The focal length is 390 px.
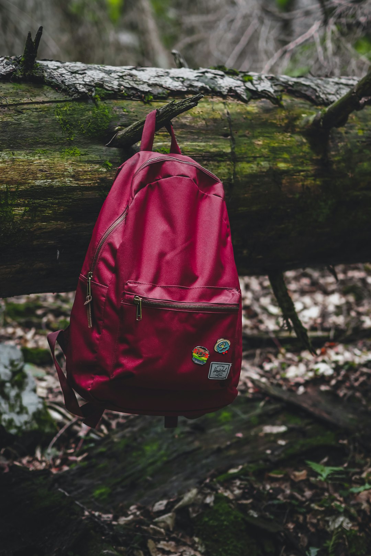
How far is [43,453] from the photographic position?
2.90 metres

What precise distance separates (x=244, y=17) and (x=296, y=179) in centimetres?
433

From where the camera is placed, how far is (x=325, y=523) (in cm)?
237

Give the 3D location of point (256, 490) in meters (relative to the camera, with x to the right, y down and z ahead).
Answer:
(0.47, 1.41, 2.56)

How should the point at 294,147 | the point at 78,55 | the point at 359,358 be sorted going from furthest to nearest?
the point at 78,55 → the point at 359,358 → the point at 294,147

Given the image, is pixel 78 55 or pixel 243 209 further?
pixel 78 55

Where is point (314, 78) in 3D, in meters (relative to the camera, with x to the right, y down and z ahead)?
(0.87, -1.35, 2.62)

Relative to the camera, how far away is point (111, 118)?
195cm

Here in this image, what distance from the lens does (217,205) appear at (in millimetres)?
1661

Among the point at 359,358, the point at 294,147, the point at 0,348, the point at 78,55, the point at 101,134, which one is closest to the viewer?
the point at 101,134

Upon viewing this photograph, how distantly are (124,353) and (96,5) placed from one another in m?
6.56

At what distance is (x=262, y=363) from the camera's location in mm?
4082

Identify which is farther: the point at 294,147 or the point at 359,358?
the point at 359,358

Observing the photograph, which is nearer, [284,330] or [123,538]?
[123,538]

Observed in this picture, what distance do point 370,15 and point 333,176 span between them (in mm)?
2731

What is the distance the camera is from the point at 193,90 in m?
2.16

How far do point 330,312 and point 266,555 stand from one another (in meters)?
3.29

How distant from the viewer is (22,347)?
3.92 metres

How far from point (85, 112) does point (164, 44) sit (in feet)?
21.1

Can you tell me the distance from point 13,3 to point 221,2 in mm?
3278

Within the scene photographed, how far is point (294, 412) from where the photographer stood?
128 inches

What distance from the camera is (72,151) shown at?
6.11 ft

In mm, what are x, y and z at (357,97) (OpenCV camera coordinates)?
(905, -949, 2033)
